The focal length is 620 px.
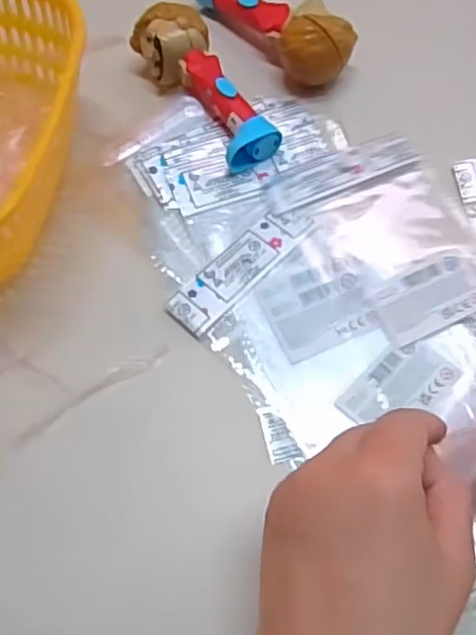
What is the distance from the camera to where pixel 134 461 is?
32.1 cm

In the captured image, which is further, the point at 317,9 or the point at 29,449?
the point at 317,9

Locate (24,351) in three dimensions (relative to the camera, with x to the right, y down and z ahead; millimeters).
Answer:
(-116, 20, 352)

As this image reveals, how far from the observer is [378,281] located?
1.145ft

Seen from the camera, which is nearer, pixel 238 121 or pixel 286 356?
pixel 286 356

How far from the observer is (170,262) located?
1.195ft

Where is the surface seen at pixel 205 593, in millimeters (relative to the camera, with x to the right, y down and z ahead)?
(-15, 131, 291)

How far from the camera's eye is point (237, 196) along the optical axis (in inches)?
14.97

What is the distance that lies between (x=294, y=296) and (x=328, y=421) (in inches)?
2.97

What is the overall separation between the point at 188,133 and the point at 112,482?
0.217m

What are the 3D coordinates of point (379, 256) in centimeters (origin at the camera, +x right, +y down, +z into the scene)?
(8.2, -3.5, 35.5)

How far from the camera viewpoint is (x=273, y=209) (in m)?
0.376

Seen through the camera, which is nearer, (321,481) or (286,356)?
(321,481)

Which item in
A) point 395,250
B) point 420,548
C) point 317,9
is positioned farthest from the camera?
point 317,9

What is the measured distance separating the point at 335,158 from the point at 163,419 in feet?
0.635

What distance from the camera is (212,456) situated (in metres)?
0.319

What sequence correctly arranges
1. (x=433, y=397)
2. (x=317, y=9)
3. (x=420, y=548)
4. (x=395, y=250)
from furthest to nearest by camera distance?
(x=317, y=9), (x=395, y=250), (x=433, y=397), (x=420, y=548)

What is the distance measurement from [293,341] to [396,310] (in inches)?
2.36

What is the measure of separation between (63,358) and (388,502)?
0.691ft

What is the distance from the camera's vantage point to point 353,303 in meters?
0.347

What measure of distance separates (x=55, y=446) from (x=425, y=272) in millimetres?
222

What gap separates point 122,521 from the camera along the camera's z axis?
0.309 meters

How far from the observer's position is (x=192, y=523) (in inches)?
12.06
